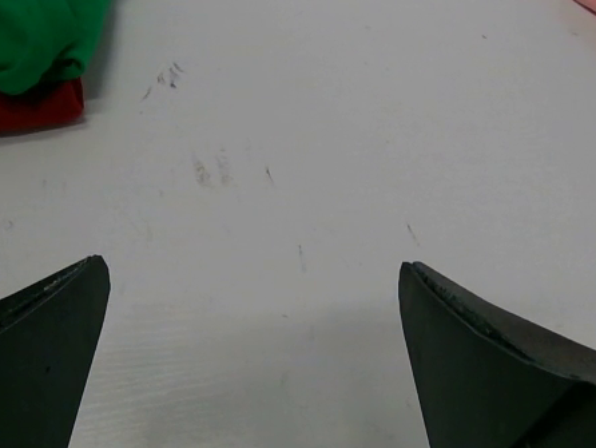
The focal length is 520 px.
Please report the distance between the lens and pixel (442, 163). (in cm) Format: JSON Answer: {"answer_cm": 32.5}
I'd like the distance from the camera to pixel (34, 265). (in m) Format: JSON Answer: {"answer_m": 0.252}
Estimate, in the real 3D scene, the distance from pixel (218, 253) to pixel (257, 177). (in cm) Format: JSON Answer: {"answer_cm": 5.6}
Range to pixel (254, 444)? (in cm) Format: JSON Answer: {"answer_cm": 21.8}
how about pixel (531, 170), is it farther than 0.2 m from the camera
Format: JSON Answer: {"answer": true}
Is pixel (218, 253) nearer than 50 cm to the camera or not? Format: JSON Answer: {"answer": true}
